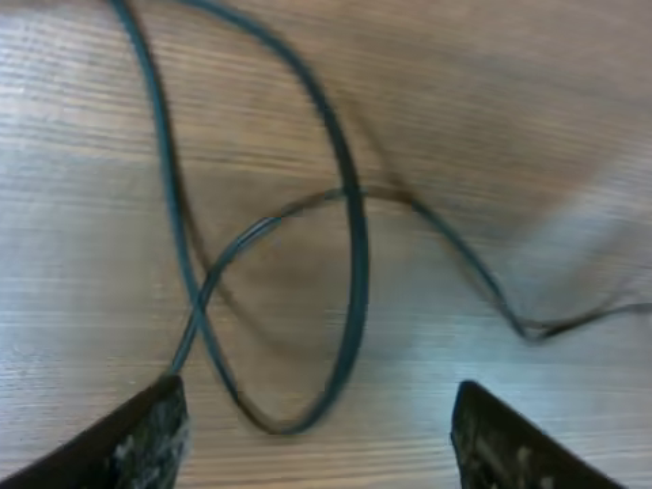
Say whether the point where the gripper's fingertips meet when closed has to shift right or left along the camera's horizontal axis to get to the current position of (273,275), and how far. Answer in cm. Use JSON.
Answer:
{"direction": "left", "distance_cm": 2.0}

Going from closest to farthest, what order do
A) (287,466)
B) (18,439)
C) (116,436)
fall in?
(116,436)
(18,439)
(287,466)

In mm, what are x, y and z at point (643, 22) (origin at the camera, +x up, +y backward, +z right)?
(95, -187, 136)

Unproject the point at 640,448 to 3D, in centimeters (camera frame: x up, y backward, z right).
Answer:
(-13.3, -28.3, 20.5)

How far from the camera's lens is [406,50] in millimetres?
164

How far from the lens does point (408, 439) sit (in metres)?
0.226

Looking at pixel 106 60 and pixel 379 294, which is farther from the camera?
pixel 379 294

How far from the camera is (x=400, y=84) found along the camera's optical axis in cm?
16.8

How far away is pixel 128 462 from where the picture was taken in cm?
6.8

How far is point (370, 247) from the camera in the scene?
18.6 cm

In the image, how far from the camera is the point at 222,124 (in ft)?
0.510

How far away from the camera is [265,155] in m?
0.163

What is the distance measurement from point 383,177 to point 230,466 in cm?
14.8

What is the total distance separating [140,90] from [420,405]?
0.613 ft

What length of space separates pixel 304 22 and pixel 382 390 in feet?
0.532

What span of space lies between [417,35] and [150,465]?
159 millimetres

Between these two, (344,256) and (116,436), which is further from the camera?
(344,256)

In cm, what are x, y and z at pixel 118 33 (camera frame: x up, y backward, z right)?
(6.7, -13.9, -6.6)

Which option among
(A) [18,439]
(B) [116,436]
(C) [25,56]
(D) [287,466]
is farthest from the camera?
(D) [287,466]

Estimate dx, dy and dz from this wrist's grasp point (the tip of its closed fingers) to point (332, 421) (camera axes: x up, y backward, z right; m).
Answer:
(-0.050, -0.114, 0.004)

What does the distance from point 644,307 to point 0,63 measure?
1.019ft

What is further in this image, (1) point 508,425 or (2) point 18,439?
(2) point 18,439

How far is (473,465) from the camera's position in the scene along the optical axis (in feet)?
0.274

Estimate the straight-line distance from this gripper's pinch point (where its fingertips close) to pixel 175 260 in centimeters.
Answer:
9.4

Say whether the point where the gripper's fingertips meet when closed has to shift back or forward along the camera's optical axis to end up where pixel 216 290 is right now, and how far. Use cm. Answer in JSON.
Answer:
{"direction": "forward", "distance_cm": 7.8}

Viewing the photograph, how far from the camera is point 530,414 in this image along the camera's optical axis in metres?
0.245
